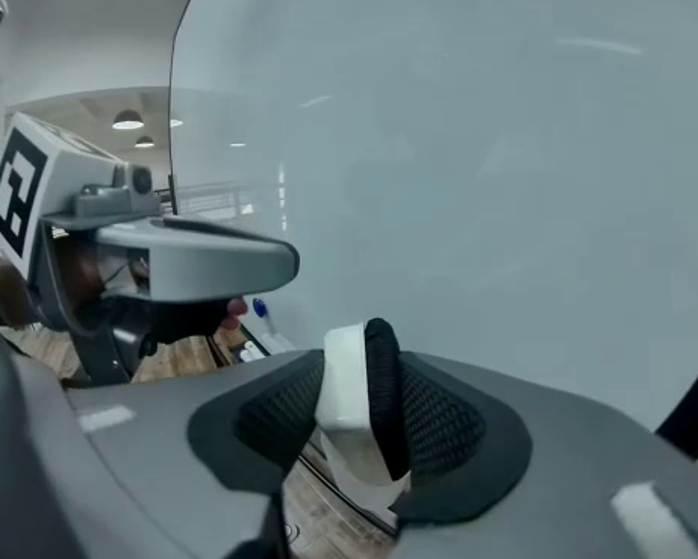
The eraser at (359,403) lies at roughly 0.101 m from the camera.
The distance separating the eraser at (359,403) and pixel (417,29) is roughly 0.199 m.
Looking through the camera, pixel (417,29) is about 0.079 m away.
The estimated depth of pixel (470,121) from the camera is 0.088 m.
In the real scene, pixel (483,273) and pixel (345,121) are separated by 0.136 m, point to point.
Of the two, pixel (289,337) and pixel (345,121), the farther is pixel (289,337).
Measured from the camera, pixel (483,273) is 0.114 m away.
